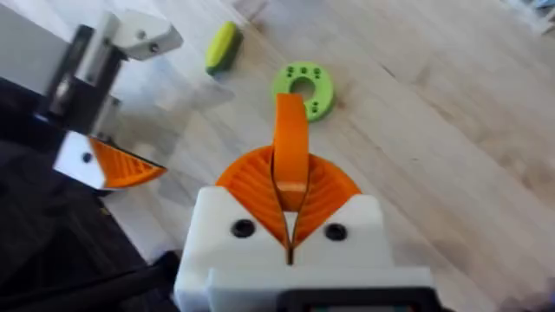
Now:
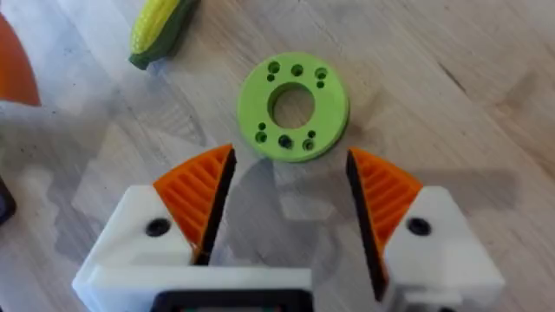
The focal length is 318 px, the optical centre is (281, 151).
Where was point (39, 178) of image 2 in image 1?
[146, 149]
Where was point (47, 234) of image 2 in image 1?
[153, 181]
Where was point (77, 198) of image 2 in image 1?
[172, 157]
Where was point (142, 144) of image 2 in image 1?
[213, 121]
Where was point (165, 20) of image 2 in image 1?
[227, 48]
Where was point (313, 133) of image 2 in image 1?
[316, 102]
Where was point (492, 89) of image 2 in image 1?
[409, 74]
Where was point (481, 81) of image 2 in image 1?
[403, 70]
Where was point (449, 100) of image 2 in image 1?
[388, 81]
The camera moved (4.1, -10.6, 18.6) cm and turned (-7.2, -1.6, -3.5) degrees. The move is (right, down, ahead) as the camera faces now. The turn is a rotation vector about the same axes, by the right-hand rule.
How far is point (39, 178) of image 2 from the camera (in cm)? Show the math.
In image 1: (146, 149)
Lens distortion: small
With the camera's turn undone = (146, 149) rotated by (7.2, 1.6, 3.5) degrees = (157, 101)
Shift in x = 157 - 39 = 118 px
Pixels from centre = 157 - 281 = -124 px
Depth = (focal length · move right - pixels from centre · move ahead) / shift = (318 · 4.1 - (-124) · 18.6) / 118 = (1303.8 - (-2306.4)) / 118 = 3610.2 / 118 = 30.6 cm
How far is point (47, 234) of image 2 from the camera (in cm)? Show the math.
In image 1: (153, 181)
Lens distortion: small
With the camera's turn undone = (153, 181) rotated by (7.2, 1.6, 3.5) degrees = (163, 133)
Shift in x = 163 - 47 = 116 px
Pixels from centre = 163 - 281 = -118 px
Depth = (focal length · move right - pixels from centre · move ahead) / shift = (318 · 4.1 - (-118) · 18.6) / 116 = (1303.8 - (-2194.8)) / 116 = 3498.6 / 116 = 30.2 cm
